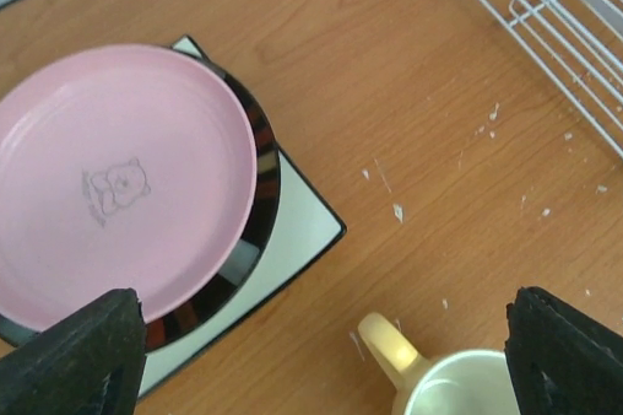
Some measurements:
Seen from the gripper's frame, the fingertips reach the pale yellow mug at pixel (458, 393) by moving 8.7 cm to the right, 19.8 cm down and 13.6 cm forward.
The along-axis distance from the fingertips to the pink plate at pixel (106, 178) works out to 22.3 cm.
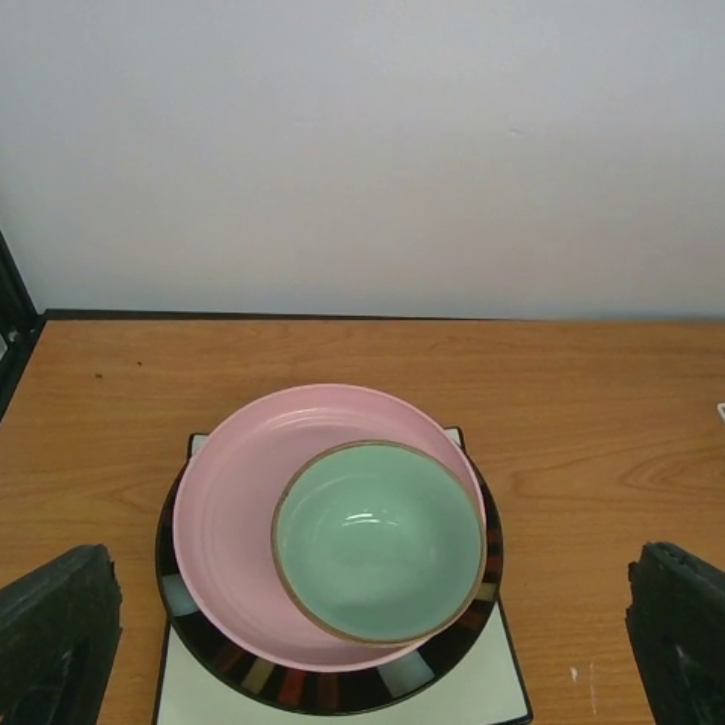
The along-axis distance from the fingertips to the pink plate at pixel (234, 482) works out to 26.2 cm.
